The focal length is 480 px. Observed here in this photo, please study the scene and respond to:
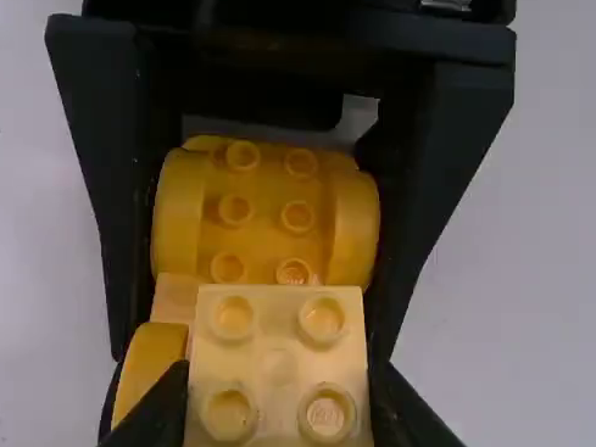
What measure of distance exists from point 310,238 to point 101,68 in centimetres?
6.2

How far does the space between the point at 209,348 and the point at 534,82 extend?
0.172 m

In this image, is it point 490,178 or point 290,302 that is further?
point 490,178

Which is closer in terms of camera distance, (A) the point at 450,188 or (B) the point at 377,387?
(B) the point at 377,387

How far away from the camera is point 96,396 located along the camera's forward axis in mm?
125

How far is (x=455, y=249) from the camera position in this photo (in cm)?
15.7

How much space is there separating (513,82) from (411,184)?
0.030 metres

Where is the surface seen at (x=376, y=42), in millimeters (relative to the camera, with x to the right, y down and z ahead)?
(16, -38, 99)

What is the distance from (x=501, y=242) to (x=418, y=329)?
4.3 cm

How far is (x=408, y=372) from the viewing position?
0.455ft

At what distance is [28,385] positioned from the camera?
0.407 ft

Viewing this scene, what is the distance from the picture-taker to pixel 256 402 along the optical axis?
0.082 metres

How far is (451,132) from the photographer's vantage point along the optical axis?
10.3cm

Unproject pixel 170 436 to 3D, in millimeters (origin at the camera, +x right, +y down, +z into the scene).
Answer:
(-19, 32, 71)

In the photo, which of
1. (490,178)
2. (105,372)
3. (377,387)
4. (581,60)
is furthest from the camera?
(581,60)

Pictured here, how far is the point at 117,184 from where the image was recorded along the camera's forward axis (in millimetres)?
101

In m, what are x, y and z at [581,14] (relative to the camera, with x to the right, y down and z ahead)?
(0.126, -0.093, 0.212)

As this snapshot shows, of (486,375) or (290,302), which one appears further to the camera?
(486,375)

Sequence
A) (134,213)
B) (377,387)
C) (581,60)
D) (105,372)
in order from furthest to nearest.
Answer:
1. (581,60)
2. (105,372)
3. (134,213)
4. (377,387)

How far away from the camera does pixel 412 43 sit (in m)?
0.099

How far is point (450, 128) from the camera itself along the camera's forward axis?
0.102 m

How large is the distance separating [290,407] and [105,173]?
0.061 m

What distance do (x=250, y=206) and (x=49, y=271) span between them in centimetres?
6.7
